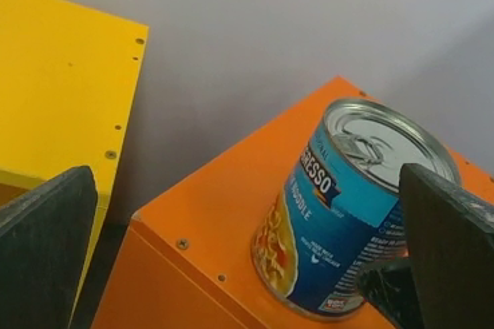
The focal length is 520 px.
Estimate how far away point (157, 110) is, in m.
0.662
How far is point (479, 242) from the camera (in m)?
0.095
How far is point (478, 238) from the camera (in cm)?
9.5
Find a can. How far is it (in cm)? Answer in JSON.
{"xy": [332, 222], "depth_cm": 27.8}
